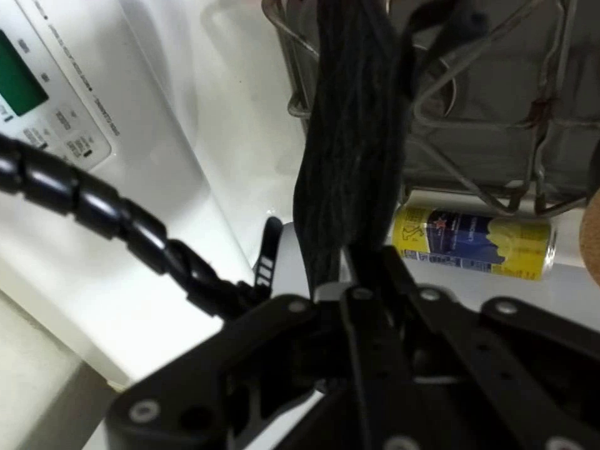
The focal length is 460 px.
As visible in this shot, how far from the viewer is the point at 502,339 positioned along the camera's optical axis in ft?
0.345

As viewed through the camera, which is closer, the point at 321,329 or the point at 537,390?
the point at 537,390

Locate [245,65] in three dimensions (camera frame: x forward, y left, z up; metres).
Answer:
(0.458, 0.055, 0.159)

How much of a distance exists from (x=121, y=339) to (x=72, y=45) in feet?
0.809

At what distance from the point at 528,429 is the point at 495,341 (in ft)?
0.094

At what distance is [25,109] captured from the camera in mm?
286

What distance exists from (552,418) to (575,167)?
1.273 ft

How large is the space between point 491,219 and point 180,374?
41.9 cm

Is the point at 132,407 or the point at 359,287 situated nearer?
the point at 132,407

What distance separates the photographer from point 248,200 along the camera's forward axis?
1.823ft

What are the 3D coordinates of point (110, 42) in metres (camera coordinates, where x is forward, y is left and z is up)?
(0.317, 0.132, 0.128)

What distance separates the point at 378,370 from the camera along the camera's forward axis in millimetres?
89

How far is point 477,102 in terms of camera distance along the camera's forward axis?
1.298 feet

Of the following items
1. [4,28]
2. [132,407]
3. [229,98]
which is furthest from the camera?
[229,98]

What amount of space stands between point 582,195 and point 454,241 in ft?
0.375

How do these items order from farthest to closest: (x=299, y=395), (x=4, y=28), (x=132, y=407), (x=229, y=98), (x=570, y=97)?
(x=229, y=98) → (x=570, y=97) → (x=4, y=28) → (x=299, y=395) → (x=132, y=407)

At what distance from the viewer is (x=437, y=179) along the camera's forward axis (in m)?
0.463

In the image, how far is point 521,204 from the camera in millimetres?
446

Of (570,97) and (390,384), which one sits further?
(570,97)

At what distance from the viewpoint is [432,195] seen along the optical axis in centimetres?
47.8

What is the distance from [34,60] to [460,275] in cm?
41.3

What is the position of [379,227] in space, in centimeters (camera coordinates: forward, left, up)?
(16.0, -2.7, -0.1)

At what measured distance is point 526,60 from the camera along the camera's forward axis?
0.355 metres
